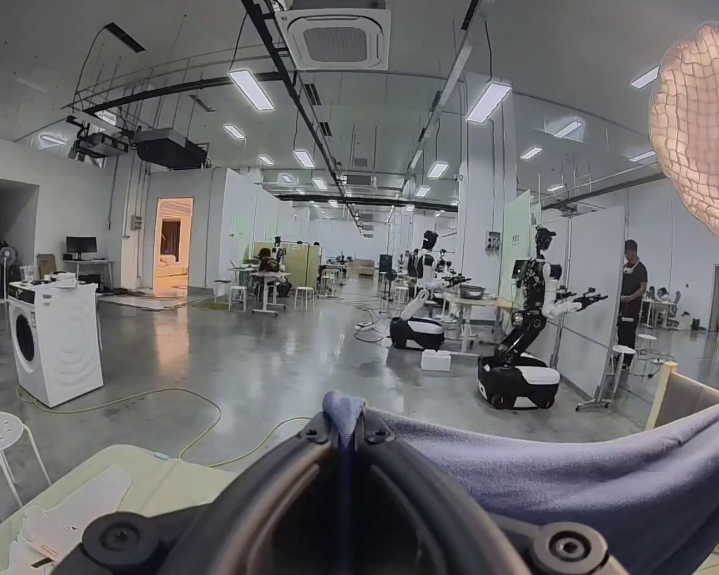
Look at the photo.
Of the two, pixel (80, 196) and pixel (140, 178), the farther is pixel (140, 178).
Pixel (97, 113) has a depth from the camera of 14.2 feet.
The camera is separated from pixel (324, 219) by 24.2 feet.
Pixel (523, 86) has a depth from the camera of 17.0 feet.
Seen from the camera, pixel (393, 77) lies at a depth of 18.4 feet.
